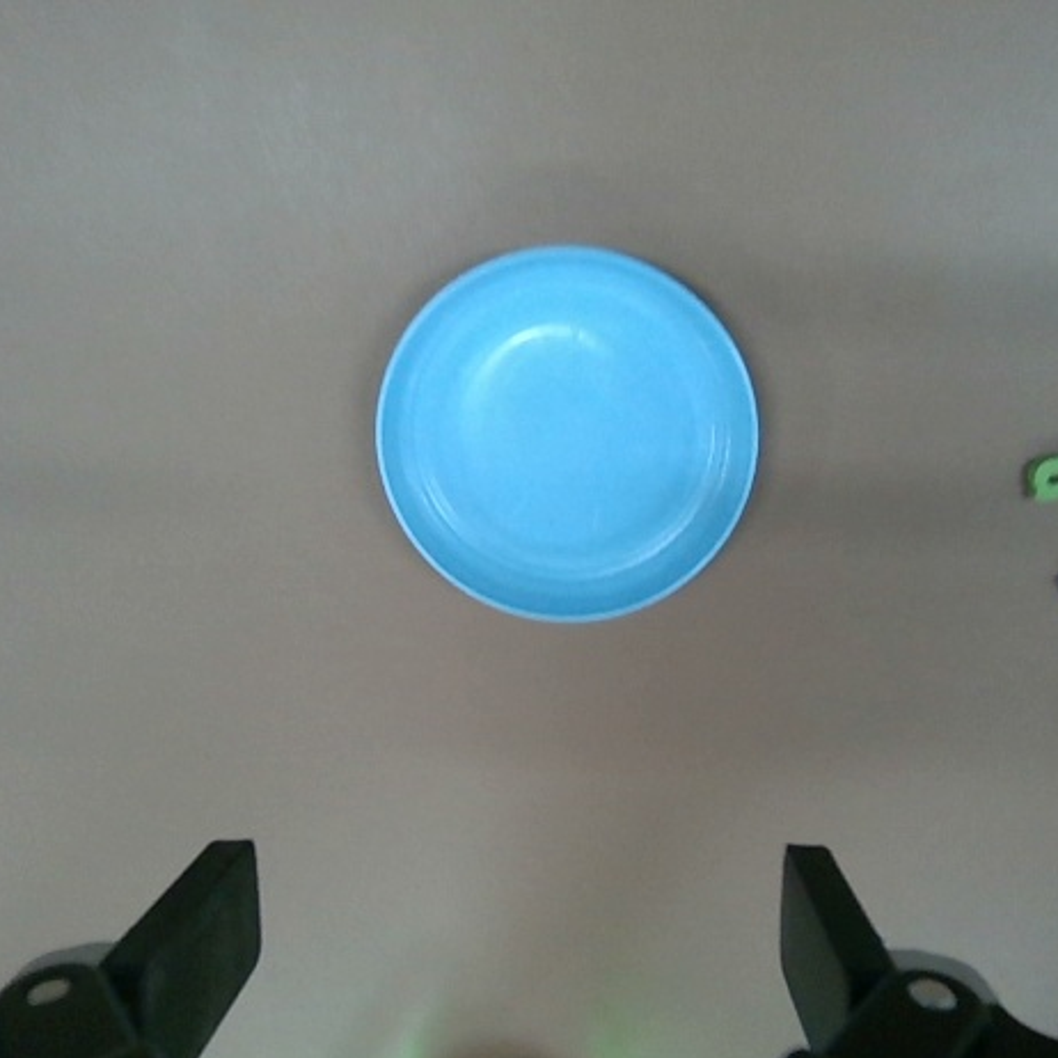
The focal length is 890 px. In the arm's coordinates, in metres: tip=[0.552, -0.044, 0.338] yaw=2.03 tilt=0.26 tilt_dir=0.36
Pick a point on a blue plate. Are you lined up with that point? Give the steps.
Blue plate: pixel (569, 438)
Where the gripper would land: (571, 460)
Offset right in the picture ≈ -0.001 m
Offset up in the picture ≈ 0.013 m
Picture right, in the arm's axes = (cos(yaw), sin(yaw)) = (cos(2.03), sin(2.03)) = (-0.443, 0.896)
Picture up, in the arm's axes = (-sin(yaw), cos(yaw)) = (-0.896, -0.443)
Move = offset right * picture right + offset up * picture up = -0.001 * (-0.443, 0.896) + 0.013 * (-0.896, -0.443) = (-0.011, -0.007) m
Goal = tip + move = (0.552, -0.044) + (-0.011, -0.007) = (0.541, -0.051) m
Distance to move = sqrt((-0.011)^2 + (-0.007)^2) = 0.013 m
Lined up (within 0.02 m)? 0.013 < 0.02, so yes
